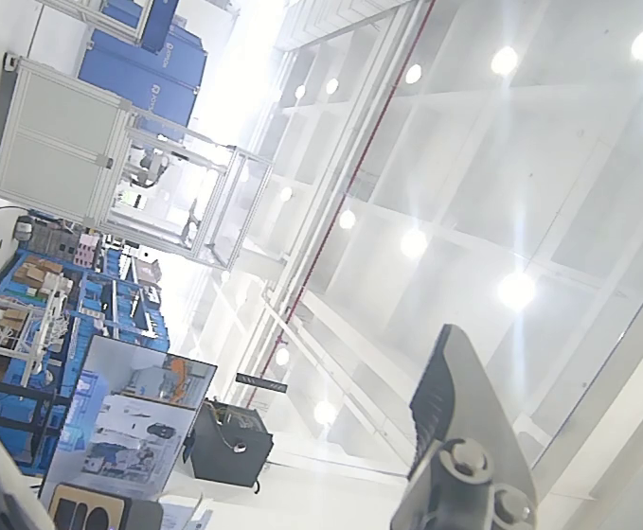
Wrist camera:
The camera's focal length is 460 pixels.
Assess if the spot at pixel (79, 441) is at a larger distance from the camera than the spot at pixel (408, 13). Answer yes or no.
No.

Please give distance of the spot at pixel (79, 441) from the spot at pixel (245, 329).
5.18 metres.

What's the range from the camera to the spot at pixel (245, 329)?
7.66 metres.

